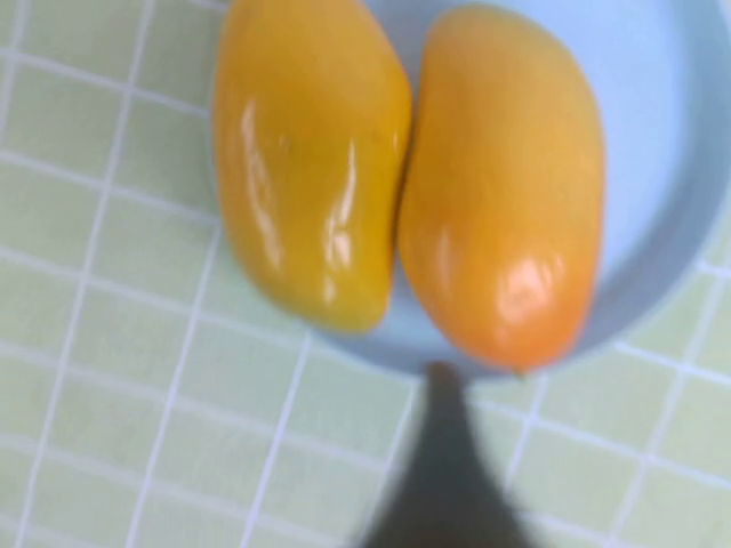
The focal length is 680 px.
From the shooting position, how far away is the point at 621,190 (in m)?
0.262

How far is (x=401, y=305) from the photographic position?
0.274 metres

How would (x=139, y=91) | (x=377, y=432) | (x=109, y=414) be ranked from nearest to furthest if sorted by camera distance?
(x=377, y=432) → (x=139, y=91) → (x=109, y=414)

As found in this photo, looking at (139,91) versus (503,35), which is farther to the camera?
(139,91)

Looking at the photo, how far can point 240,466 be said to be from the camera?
11.40 inches

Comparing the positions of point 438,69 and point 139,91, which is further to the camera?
point 139,91

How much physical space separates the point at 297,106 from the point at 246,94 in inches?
0.65

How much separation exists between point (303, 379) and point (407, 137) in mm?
112

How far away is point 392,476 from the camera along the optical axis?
77 mm

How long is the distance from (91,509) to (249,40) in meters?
0.206

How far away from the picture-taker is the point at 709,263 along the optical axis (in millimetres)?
266

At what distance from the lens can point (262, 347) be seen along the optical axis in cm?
28.0

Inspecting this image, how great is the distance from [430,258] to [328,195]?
1.47 inches

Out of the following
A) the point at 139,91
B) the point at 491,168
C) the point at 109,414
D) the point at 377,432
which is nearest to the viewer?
the point at 377,432

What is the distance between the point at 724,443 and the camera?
27.8 centimetres

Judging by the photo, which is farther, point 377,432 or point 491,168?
point 491,168

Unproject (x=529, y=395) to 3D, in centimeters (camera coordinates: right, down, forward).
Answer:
(7.0, 4.6, 27.8)

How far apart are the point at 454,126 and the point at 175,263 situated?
12.7 cm

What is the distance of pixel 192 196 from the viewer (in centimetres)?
27.1

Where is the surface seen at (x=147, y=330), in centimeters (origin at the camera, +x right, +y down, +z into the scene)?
(-8.5, 2.0, 28.1)

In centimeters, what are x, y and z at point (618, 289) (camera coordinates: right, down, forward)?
(10.1, 0.3, 26.7)

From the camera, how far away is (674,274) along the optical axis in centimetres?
26.6
